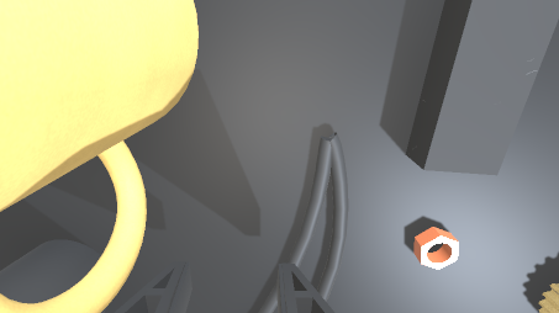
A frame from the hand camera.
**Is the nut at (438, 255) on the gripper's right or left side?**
I'd say right.

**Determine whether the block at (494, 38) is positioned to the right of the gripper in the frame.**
Yep

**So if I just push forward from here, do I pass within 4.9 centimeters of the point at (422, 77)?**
Nope

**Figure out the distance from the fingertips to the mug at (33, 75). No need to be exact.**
About 11 centimeters.

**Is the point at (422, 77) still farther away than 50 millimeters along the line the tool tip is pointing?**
Nope

